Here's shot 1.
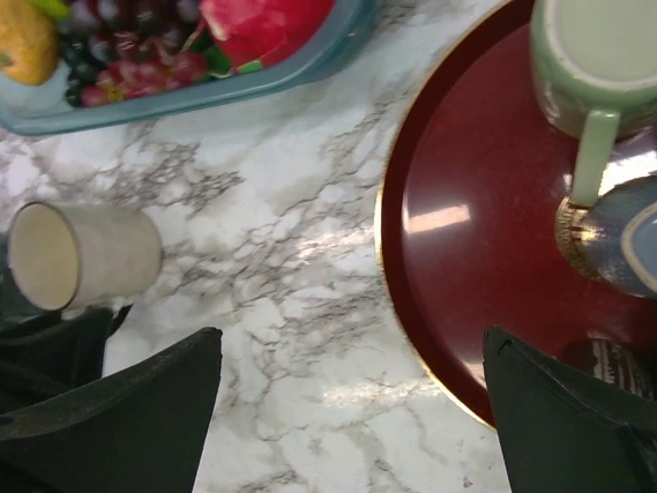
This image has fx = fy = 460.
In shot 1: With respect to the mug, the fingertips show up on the right side of the frame.
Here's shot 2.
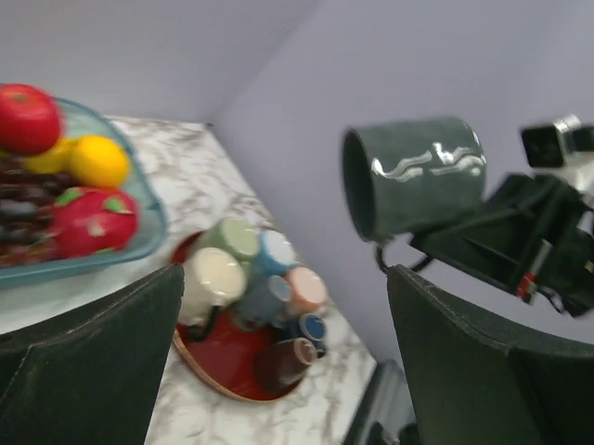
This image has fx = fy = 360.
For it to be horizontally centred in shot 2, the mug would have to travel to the left.
